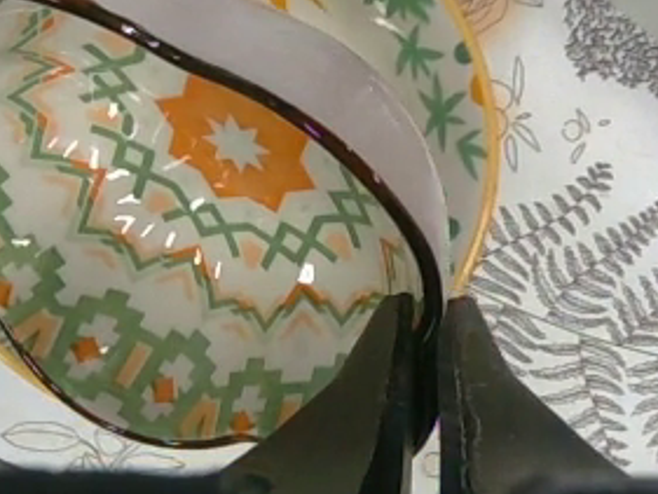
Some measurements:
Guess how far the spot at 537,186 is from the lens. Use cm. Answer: 26.1 cm
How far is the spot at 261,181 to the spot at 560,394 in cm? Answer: 13.8 cm
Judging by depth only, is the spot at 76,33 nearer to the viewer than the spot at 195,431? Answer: Yes
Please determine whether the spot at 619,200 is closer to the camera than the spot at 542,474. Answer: No
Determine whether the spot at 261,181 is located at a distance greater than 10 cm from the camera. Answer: Yes
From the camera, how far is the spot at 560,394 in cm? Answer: 26.4 cm
